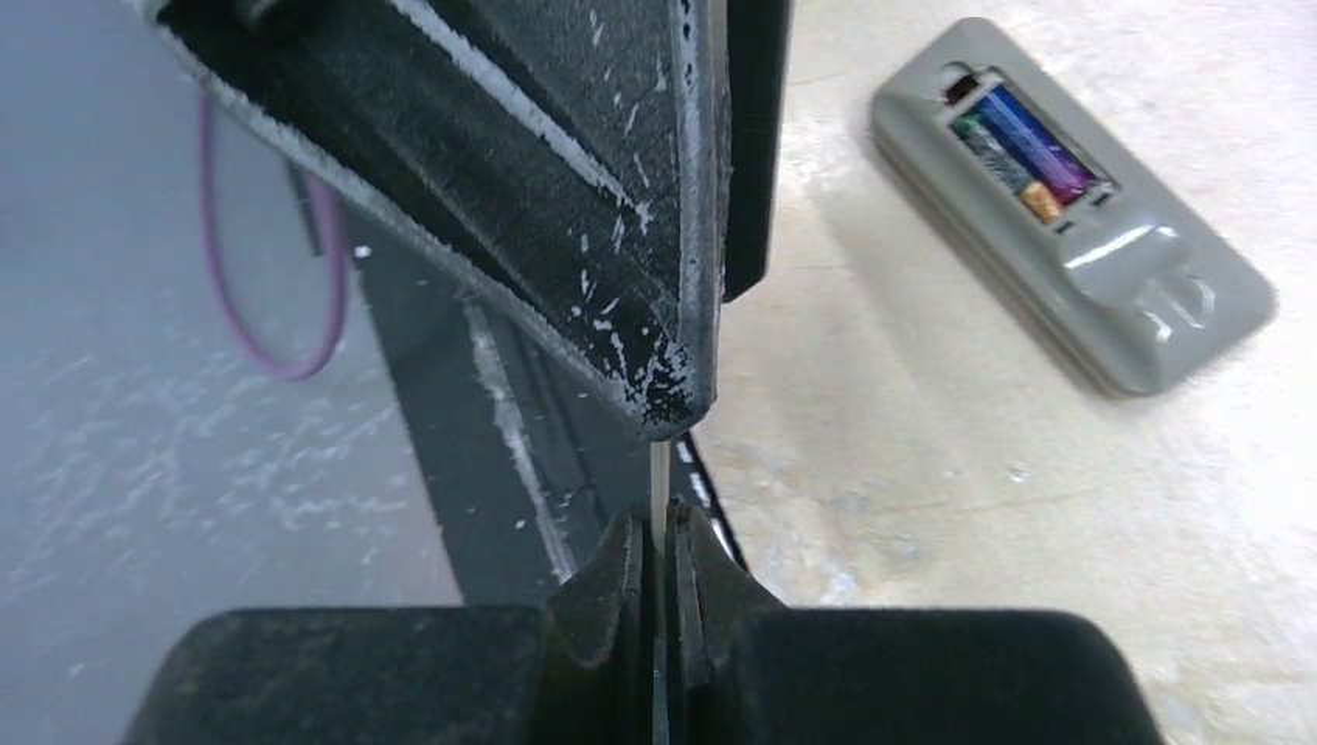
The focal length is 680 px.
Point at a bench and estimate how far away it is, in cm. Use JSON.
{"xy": [963, 497], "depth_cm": 22.5}
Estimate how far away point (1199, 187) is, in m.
0.210
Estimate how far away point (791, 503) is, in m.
0.242
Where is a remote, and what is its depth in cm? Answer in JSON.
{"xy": [1087, 233], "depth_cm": 19.9}
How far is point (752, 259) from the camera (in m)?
0.138
